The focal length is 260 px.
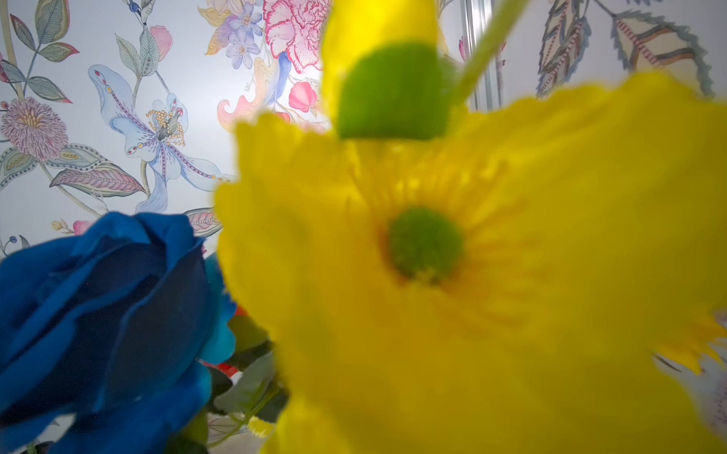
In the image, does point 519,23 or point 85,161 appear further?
point 85,161

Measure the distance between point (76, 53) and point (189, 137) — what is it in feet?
0.66

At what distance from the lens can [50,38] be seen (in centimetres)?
37.1

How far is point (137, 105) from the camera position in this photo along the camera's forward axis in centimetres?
40.3

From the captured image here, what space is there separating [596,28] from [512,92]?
0.13 metres

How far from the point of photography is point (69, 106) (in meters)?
0.40

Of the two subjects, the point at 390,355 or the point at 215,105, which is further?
the point at 215,105

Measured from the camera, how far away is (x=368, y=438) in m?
0.06

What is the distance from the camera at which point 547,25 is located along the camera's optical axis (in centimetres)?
30.4

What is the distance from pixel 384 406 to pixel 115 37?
597 millimetres

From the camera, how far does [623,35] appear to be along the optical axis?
23.4 centimetres

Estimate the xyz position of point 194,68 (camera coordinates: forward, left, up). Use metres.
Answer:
(0.397, 0.276, 0.241)

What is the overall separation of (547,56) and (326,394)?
16.33 inches

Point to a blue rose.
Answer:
[95, 314]

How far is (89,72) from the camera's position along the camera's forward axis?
1.267 feet

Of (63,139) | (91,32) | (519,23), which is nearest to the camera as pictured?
(519,23)

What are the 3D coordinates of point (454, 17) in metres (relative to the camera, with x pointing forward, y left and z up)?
(0.412, -0.147, 0.319)

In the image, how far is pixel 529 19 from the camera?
0.33 metres
